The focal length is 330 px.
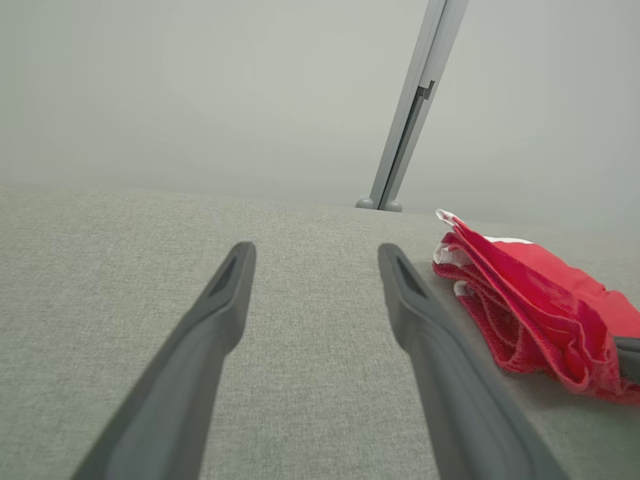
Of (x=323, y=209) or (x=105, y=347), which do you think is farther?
(x=323, y=209)

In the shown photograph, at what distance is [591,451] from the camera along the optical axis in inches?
7.68

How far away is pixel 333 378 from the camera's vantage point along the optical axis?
208 mm

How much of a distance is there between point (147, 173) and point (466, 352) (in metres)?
0.714

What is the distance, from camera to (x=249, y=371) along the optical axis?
203 mm

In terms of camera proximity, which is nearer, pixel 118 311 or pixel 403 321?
pixel 403 321

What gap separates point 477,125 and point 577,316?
580 millimetres

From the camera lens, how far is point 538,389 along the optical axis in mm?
223

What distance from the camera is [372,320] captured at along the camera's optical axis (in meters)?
0.253

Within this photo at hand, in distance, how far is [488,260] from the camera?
0.241 metres

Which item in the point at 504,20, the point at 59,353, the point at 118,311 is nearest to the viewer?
the point at 59,353

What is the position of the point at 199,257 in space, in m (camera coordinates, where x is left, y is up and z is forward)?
(0.103, -0.015, 0.282)

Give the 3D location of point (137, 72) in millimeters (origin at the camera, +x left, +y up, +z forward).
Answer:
(313, 289, 548)

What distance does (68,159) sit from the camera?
0.622 meters

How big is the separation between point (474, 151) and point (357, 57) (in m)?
0.331

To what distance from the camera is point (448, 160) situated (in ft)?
2.320

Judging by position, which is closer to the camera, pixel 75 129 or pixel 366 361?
pixel 366 361

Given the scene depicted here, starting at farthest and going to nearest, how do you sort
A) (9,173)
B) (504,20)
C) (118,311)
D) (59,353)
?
(9,173) > (504,20) > (118,311) > (59,353)

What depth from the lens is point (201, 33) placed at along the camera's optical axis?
52.4cm

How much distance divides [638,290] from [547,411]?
281 millimetres

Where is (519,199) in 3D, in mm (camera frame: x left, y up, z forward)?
(-493, 100, 786)

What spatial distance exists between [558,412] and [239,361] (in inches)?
8.43

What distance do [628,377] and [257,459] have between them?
0.220m
